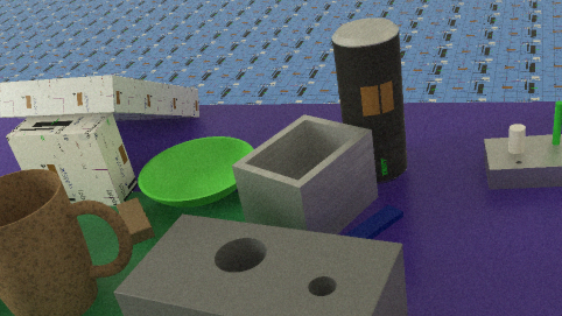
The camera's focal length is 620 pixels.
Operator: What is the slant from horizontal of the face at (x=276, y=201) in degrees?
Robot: Approx. 90°
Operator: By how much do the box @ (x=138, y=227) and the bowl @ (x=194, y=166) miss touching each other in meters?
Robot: Approx. 0.010 metres
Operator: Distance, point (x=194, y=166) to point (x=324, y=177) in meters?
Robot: Approx. 0.196 metres
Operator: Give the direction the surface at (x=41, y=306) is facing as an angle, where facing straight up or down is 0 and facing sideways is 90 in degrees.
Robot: Approx. 83°
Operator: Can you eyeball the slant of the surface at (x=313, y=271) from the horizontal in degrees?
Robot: Approx. 1°
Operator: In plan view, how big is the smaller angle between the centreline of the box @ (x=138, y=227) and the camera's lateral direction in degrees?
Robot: Approx. 66°
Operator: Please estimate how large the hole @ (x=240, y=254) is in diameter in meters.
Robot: Approx. 0.035 metres
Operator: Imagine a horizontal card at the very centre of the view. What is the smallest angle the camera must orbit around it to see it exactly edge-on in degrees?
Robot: Approx. 30°
